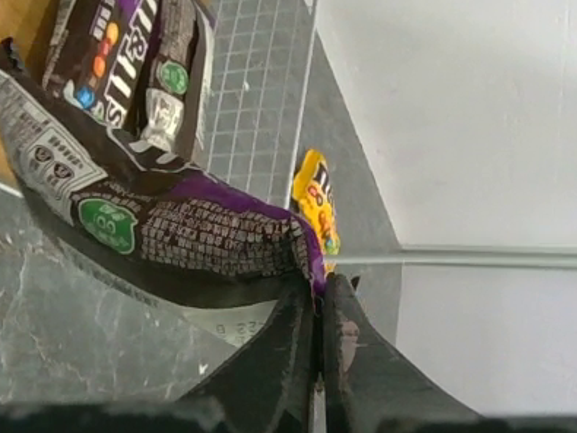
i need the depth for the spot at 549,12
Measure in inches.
22.8
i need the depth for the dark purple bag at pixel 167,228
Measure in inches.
5.5
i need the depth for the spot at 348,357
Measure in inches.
3.7
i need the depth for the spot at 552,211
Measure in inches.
35.5
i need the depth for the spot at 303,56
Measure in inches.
22.7
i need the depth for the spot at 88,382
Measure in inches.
12.1
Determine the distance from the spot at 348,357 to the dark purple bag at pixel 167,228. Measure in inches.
2.5
